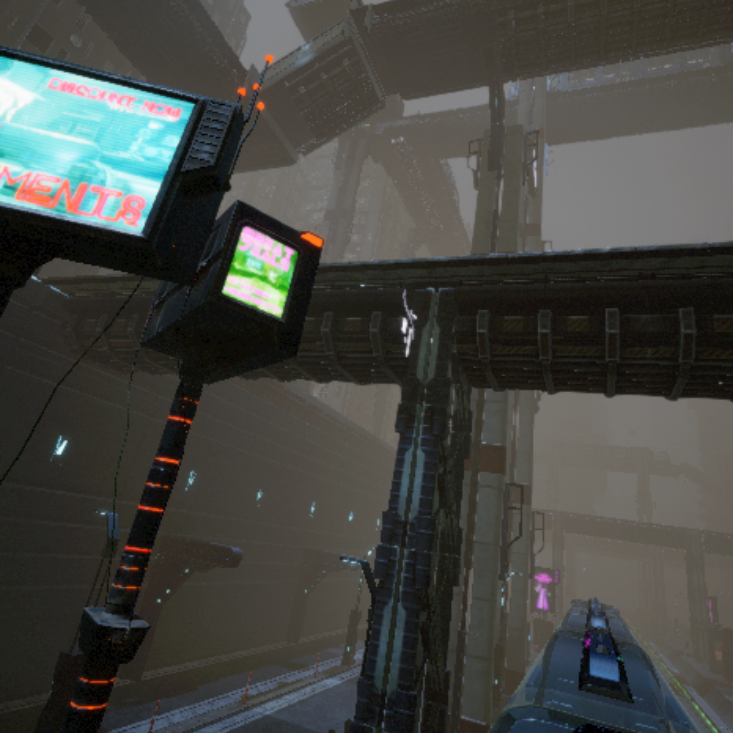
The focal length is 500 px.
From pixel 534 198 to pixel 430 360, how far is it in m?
27.0

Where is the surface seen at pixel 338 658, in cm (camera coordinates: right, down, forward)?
(-139, 1545, 2891)

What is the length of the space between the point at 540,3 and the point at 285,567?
104 feet

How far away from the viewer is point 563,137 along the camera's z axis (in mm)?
42625

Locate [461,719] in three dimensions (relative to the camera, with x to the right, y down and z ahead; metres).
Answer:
(3.19, 11.51, 17.82)

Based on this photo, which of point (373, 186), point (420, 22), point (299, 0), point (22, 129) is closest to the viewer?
point (22, 129)

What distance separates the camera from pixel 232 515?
2638 centimetres

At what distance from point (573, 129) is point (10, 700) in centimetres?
4901

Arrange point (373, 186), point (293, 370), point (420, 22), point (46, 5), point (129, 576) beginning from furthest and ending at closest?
point (373, 186)
point (46, 5)
point (420, 22)
point (293, 370)
point (129, 576)

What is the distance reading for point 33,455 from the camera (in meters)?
16.8

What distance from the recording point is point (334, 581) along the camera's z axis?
36071 millimetres

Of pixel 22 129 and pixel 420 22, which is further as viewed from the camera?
pixel 420 22

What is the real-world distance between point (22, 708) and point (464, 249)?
57817 millimetres

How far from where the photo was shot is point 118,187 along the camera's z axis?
3812mm

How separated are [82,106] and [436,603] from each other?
1102 centimetres

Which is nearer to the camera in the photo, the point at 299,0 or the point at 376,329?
the point at 376,329

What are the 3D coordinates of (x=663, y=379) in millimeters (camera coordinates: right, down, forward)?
(6326, 248, 10558)

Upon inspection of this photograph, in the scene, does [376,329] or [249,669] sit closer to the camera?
[376,329]

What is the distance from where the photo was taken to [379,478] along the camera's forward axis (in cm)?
4295

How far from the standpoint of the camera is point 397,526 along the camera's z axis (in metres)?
10.9

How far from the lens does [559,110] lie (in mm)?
39984

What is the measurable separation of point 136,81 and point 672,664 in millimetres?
62955

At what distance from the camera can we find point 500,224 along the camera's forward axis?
23649 millimetres
